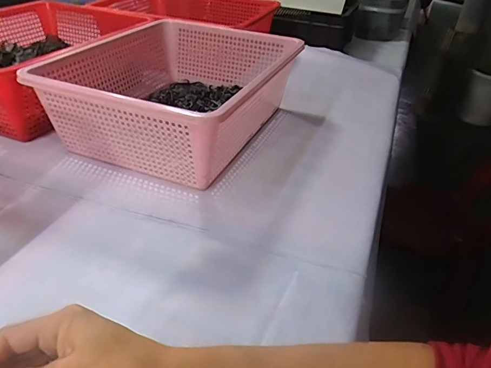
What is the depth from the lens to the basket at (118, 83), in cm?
65.9
